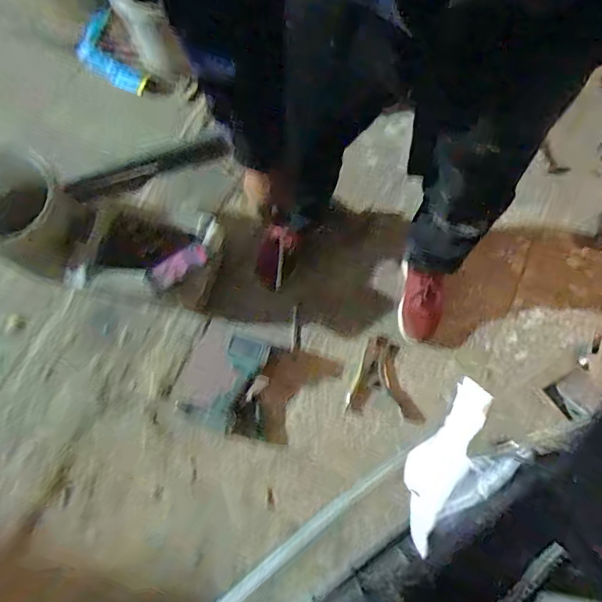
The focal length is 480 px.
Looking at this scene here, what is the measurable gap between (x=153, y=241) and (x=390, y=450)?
831 millimetres

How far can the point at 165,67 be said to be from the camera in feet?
4.93

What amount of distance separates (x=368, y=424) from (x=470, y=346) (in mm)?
342

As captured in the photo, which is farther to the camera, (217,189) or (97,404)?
(217,189)

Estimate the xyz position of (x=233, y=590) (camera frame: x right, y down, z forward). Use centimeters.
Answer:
(-9.9, 42.4, 69.6)

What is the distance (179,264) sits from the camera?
1.10 meters

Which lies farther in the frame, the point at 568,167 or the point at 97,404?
the point at 568,167

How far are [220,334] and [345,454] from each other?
0.43 m

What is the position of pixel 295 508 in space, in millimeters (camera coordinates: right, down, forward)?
(-11, 470, 1074)

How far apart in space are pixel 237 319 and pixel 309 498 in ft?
1.47

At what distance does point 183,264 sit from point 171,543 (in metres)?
0.64

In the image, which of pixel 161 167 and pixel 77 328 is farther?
pixel 161 167

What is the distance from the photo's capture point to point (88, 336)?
1.20 metres

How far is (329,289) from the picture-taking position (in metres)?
1.28

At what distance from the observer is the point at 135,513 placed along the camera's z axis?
1106 mm

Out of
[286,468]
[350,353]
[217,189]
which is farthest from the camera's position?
[217,189]

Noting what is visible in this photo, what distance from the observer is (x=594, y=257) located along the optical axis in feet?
4.31

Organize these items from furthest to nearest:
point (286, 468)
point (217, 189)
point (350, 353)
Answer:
point (217, 189)
point (350, 353)
point (286, 468)

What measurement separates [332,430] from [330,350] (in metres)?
0.20

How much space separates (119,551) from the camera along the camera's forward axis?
1.08 m

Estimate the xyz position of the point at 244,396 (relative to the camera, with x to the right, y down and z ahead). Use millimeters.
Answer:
(-135, 230, 1142)

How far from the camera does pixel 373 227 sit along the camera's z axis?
133.8cm

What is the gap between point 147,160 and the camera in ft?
4.67
